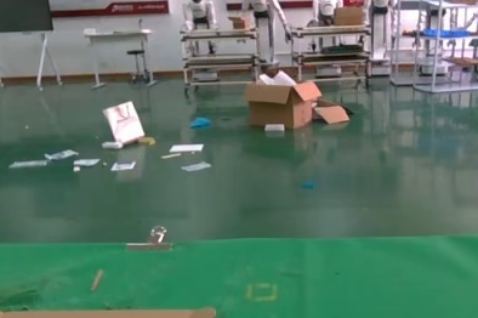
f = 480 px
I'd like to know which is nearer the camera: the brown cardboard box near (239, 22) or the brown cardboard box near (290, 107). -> The brown cardboard box near (290, 107).
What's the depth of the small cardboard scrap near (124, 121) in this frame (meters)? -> 3.838 metres.
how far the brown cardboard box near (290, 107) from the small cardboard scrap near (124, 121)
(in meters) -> 1.385 metres.
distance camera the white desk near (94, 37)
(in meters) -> 6.454 metres.
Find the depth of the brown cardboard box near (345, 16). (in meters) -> 6.479 metres.
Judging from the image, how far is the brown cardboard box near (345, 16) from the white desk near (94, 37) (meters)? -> 3.437 metres.
